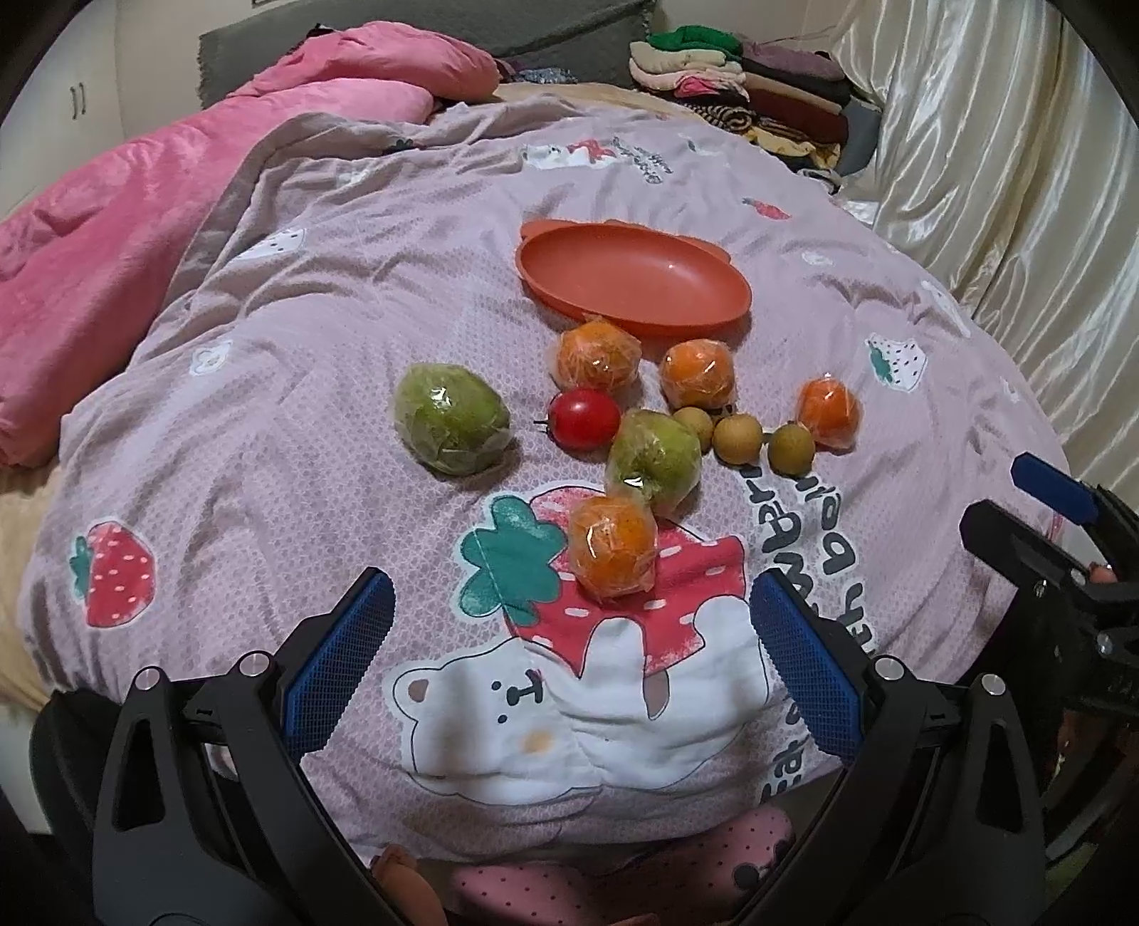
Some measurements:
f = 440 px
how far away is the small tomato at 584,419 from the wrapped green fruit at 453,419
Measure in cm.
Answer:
5.9 cm
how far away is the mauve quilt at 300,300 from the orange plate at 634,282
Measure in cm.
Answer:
23.7 cm
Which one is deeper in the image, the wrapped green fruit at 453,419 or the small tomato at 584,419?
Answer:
the small tomato
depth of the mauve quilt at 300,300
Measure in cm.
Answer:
25.0 cm
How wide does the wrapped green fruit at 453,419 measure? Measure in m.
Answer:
0.054 m
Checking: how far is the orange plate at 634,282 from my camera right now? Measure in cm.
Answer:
28.9 cm
